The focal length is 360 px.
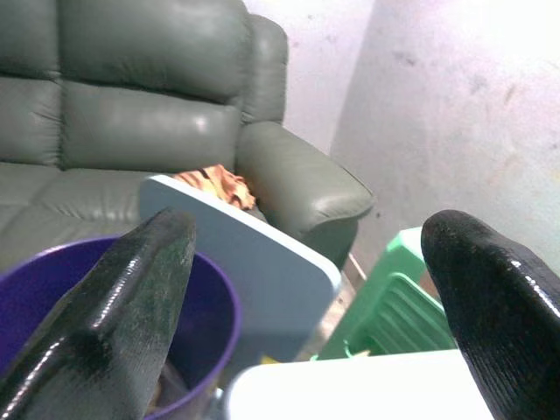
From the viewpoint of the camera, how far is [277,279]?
514mm

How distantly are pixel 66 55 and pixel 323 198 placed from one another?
31.83 inches

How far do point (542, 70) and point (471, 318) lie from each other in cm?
96.1

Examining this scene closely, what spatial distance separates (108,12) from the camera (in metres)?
0.955

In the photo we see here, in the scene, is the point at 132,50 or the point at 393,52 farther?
the point at 393,52

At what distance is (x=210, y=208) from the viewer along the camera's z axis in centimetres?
55.1

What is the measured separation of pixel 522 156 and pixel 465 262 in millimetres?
916

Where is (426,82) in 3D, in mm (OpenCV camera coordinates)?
(463, -389, 1106)

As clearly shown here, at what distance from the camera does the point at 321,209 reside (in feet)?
2.687

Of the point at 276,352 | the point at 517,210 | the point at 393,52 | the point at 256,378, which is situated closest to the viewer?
the point at 256,378

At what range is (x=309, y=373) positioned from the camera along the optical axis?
195 millimetres

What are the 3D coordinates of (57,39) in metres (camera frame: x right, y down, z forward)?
(-0.604, -0.456, 0.965)

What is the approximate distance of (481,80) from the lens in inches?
36.54

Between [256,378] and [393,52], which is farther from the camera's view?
[393,52]

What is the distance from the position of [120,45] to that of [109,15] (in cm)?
7.6

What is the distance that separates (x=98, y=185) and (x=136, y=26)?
45.2 cm

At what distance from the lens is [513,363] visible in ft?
0.215

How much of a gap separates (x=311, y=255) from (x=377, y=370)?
284 millimetres

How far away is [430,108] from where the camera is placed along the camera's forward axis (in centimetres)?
108.3

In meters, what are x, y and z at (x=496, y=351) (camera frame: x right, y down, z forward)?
(0.043, 0.029, 0.070)

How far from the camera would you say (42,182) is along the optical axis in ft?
2.947

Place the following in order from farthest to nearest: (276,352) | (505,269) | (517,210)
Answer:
1. (517,210)
2. (276,352)
3. (505,269)

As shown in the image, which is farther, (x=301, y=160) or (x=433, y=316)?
(x=301, y=160)
